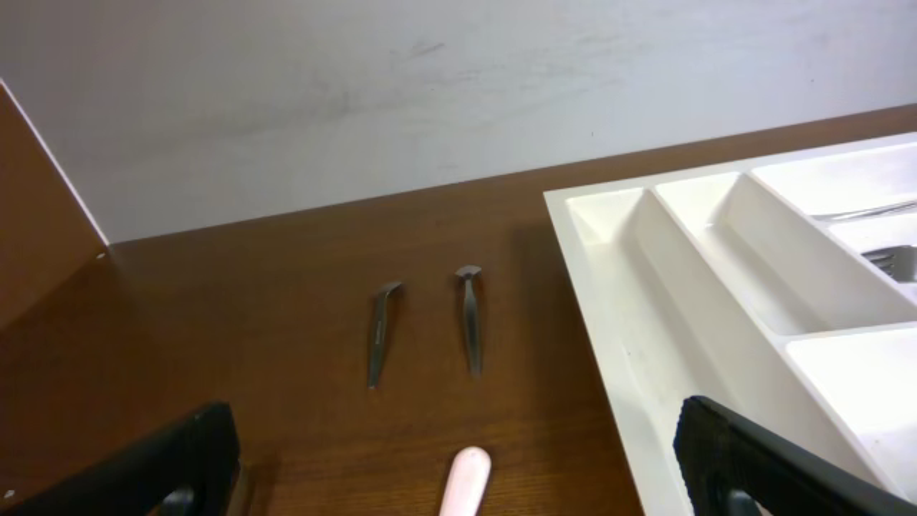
Q: Which of the grey utensil seen at x=390, y=287 or the pink-handled utensil seen at x=469, y=473 survives longer if the picture is cropped downward from its top?
A: The pink-handled utensil.
Q: To make more packing room between the gripper and the grey utensil seen at x=390, y=287, which direction should the grey utensil seen at x=390, y=287 be pushed, as seen from the camera, left or right?
A: Left.
